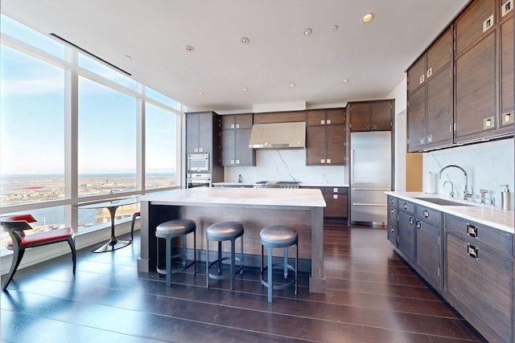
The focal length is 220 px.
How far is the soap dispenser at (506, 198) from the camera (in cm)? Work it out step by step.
Edges: (505, 184), (507, 210)
True span ~ 23.2 cm
Span in the image = sqrt((507 - 505)**2 + (210 - 184)**2) = 26 px
Depth = focal length * true span / span in the image = 220 * 23.2 / 26 = 196.3 cm
